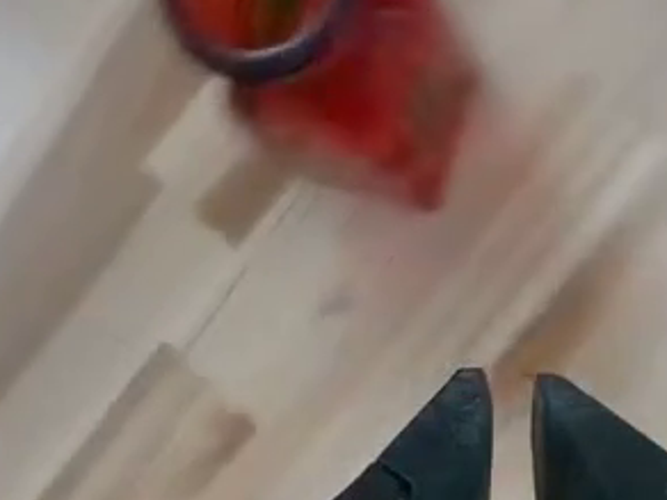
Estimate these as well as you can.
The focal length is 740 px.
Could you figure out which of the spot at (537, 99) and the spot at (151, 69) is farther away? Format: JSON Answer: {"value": "spot at (151, 69)"}
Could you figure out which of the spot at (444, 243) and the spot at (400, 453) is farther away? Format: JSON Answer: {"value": "spot at (444, 243)"}
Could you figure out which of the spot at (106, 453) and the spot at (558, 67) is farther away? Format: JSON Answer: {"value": "spot at (106, 453)"}
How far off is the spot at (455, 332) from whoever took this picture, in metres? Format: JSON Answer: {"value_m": 0.229}
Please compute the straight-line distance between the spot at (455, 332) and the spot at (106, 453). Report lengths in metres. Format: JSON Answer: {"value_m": 0.126}
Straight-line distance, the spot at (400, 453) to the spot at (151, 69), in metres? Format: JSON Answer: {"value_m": 0.216}
